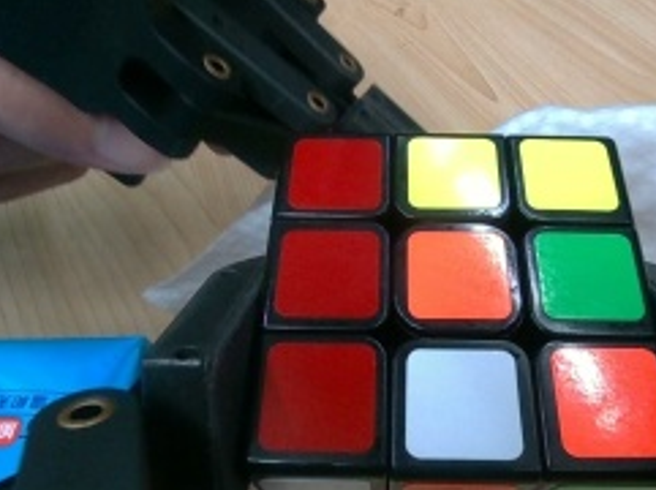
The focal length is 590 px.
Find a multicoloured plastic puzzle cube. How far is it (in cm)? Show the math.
Pixel: (464, 415)
Edges: (262, 336), (654, 336)
Apparent span = 654 − 262 = 392 px
Real span ≈ 4.8 cm
Depth = focal length × real span ÷ apparent span = 590 × 4.8 ÷ 392 = 7.2 cm
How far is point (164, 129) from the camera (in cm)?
10.7
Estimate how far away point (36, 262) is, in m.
0.222
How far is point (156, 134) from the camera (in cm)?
10.8
